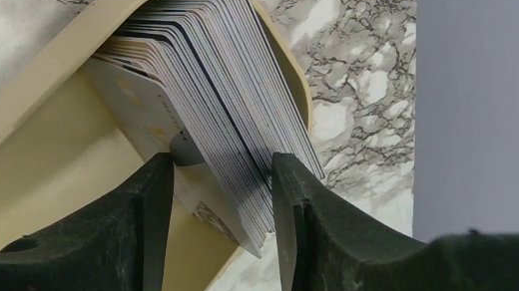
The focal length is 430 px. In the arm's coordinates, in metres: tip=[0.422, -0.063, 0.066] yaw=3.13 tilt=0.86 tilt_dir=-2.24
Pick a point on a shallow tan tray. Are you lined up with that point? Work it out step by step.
Shallow tan tray: pixel (18, 174)
Where the gripper would land, going straight down: (223, 160)
Gap right in the picture ≈ -0.057 m
Gap up in the picture ≈ -0.008 m
Picture right, in the arm's axes = (cos(yaw), sin(yaw)) = (cos(3.13), sin(3.13)) = (-1.000, 0.012)
Picture up, in the arm's axes = (-sin(yaw), cos(yaw)) = (-0.012, -1.000)
Move = gap right × picture right + gap up × picture up = -0.057 × (-1.000, 0.012) + (-0.008) × (-0.012, -1.000) = (0.057, 0.007) m
Target = tip + move = (0.422, -0.063) + (0.057, 0.007) = (0.479, -0.056) m
Length of the move = √(0.057² + 0.007²) = 0.057 m
Lined up (within 0.02 m)? 0.057 ≥ 0.02, so no
